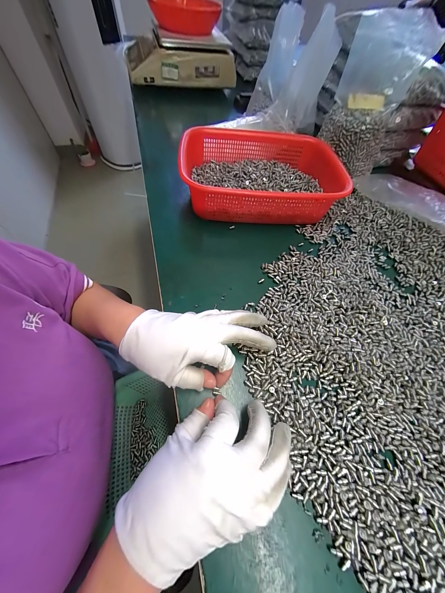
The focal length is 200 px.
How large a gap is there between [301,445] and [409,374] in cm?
16.2

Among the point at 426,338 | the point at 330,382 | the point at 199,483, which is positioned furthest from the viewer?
the point at 426,338

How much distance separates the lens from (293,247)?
358 mm

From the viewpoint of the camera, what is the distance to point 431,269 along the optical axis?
1.132 feet

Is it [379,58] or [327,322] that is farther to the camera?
[379,58]

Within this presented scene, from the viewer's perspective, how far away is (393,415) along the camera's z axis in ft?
0.73

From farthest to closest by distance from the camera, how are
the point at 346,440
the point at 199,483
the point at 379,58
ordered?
the point at 379,58, the point at 346,440, the point at 199,483

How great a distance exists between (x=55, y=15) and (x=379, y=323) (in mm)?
2945

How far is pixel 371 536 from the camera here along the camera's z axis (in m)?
0.17

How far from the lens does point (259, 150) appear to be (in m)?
0.45

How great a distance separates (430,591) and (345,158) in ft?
1.97

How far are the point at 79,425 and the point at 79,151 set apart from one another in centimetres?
266.0

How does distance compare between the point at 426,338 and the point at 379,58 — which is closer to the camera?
the point at 426,338

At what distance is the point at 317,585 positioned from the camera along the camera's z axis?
153mm

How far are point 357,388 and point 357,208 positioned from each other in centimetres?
35.4

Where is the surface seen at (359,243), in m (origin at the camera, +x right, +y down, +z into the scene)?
(0.249, -0.092, 0.377)

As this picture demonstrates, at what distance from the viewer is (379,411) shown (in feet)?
0.73

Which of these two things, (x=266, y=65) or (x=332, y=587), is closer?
(x=332, y=587)

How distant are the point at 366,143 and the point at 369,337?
1.260 feet

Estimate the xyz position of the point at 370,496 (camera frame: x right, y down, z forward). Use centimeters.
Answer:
(13.7, 18.7, 18.1)

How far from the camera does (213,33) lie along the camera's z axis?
785 millimetres

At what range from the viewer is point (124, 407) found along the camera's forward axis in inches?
14.26

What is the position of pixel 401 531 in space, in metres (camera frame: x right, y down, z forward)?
(0.156, 0.206, 0.169)
